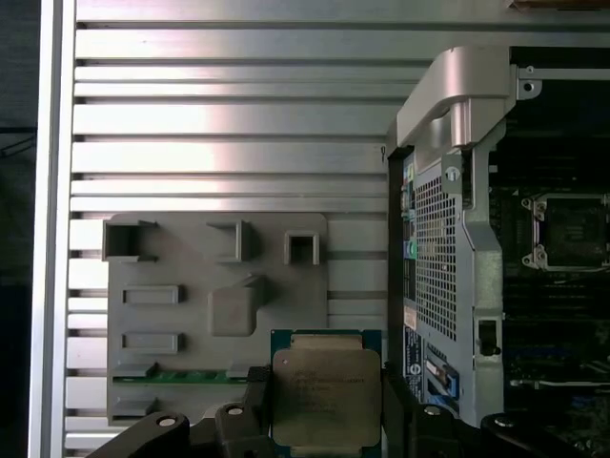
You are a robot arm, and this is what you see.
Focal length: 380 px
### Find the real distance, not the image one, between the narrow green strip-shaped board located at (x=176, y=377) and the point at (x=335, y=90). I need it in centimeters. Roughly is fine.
32 centimeters

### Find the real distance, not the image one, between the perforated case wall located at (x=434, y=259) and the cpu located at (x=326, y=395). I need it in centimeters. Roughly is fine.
16 centimeters

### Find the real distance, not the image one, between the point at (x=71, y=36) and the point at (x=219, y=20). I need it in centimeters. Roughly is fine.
16 centimeters

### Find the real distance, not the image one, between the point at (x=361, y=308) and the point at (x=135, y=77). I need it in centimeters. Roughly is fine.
33 centimeters

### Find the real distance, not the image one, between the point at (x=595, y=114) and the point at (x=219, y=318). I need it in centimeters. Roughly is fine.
32 centimeters

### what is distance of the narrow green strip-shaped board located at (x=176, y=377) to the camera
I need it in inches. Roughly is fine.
14 inches

